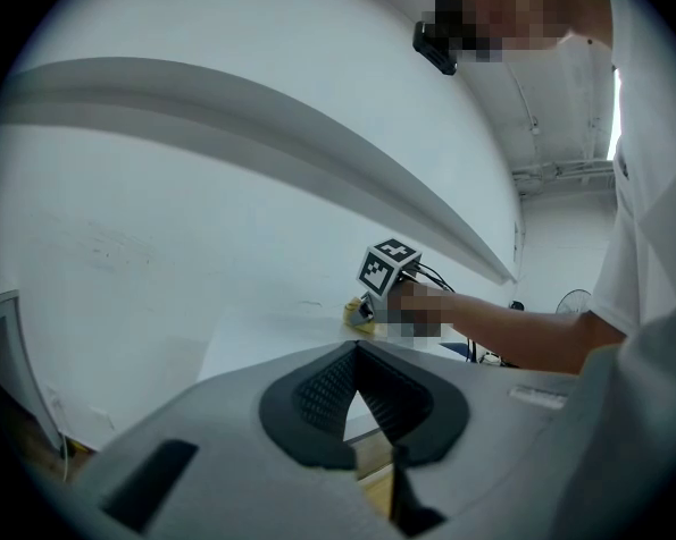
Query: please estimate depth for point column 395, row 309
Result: around 261 mm
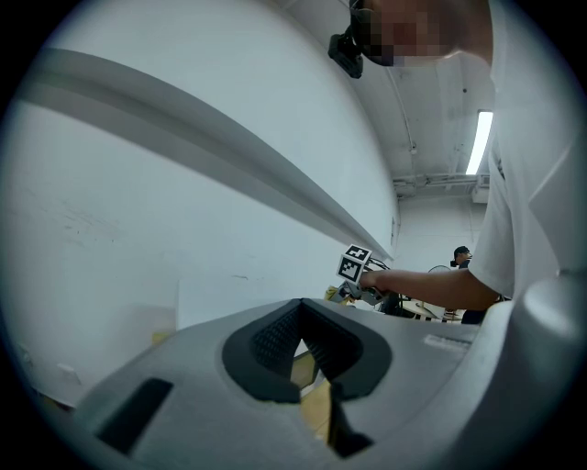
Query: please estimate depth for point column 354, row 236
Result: around 1381 mm
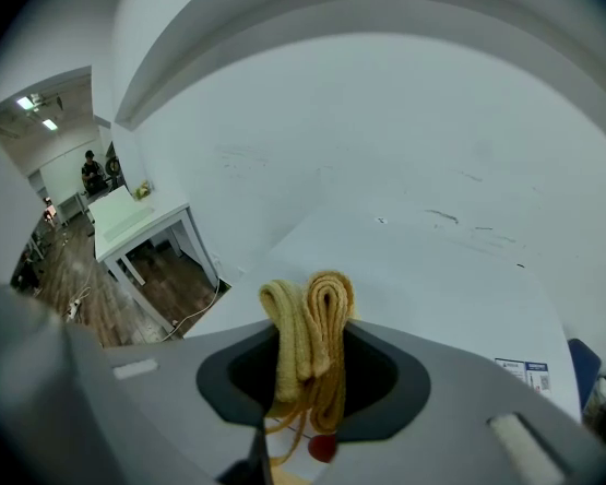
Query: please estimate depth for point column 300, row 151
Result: around 387 mm
